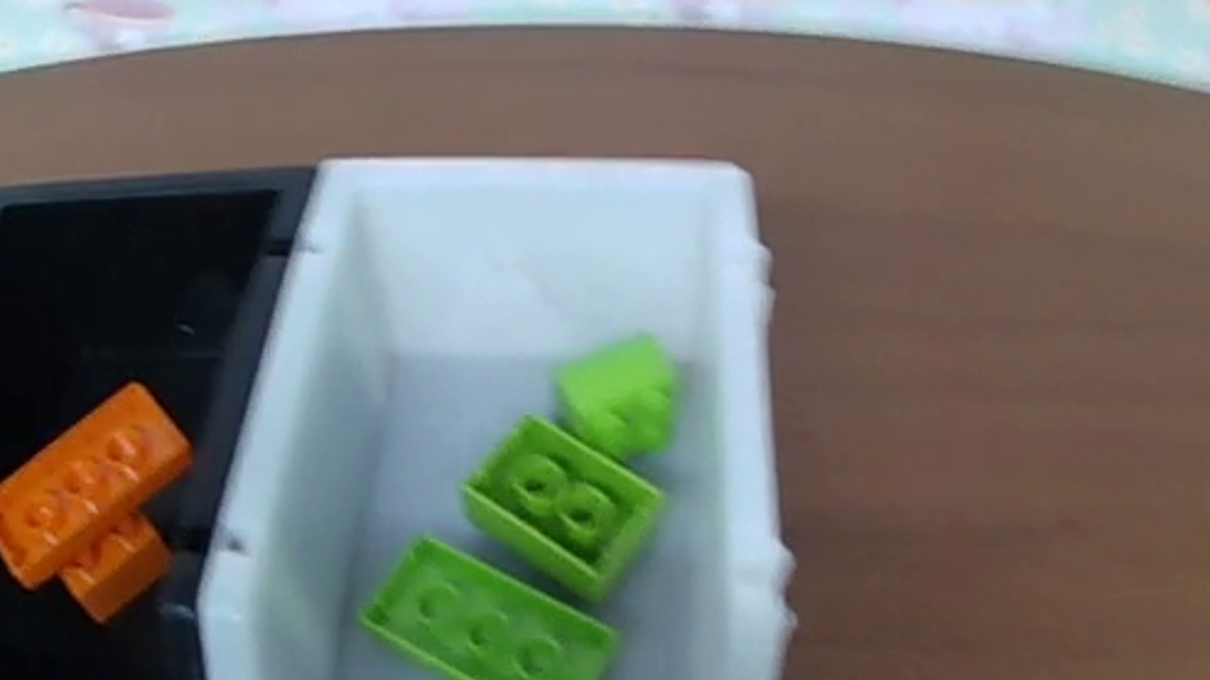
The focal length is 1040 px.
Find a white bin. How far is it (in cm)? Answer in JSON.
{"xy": [447, 281], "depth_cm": 30.8}
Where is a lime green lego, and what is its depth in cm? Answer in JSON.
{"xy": [462, 617], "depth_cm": 27.6}
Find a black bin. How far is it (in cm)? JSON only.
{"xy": [79, 290], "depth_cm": 32.6}
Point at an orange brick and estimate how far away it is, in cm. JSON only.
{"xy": [121, 452], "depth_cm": 28.7}
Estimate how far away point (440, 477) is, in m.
0.315
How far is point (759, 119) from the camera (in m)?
0.402
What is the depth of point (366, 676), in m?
0.280
